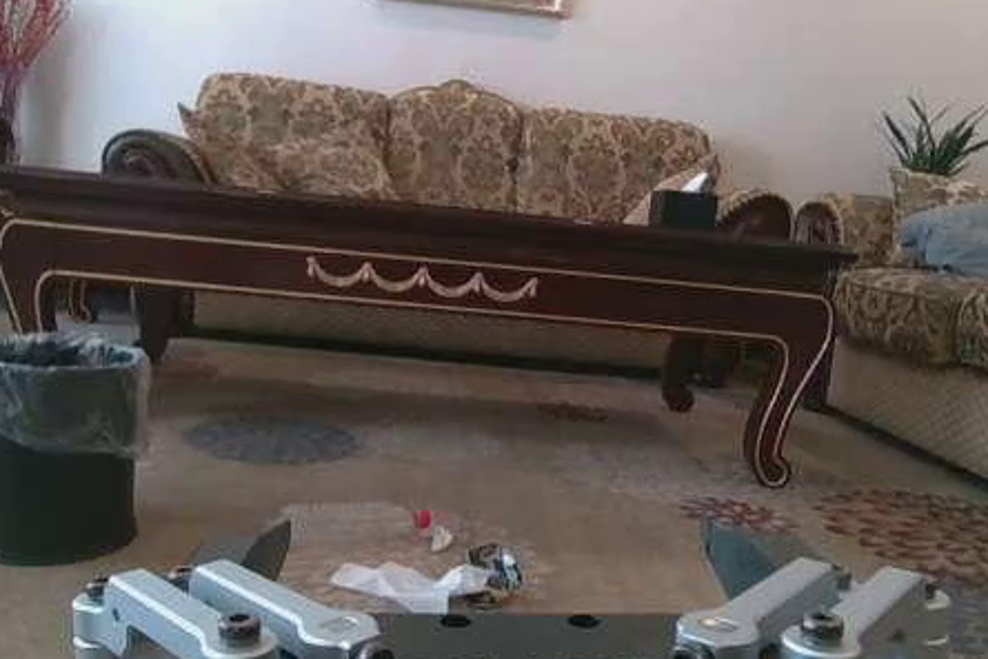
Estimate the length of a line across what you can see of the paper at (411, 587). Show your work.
Physical span ≈ 19.3 cm
Edges: (333, 583), (480, 591)
Span in the image = √((480 - 333)² + (591 - 583)²) = 147 px
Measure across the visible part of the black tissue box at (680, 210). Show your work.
Physical span ≈ 14.1 cm
Edges: (649, 210), (716, 210)
Span in the image = 716 - 649 = 67 px
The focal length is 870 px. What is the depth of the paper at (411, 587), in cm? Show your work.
Depth = focal length · physical span / span in the image = 870 · 19.3 / 147 = 114.2 cm
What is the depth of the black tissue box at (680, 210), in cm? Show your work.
Depth = focal length · physical span / span in the image = 870 · 14.1 / 67 = 183.1 cm
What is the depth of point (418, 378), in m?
2.57
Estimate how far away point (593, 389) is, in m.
2.67
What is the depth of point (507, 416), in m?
2.21
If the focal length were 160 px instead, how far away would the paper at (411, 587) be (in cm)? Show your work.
Depth = focal length · physical span / span in the image = 160 · 19.3 / 147 = 21.0 cm
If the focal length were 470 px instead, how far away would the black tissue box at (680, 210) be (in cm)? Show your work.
Depth = focal length · physical span / span in the image = 470 · 14.1 / 67 = 98.9 cm
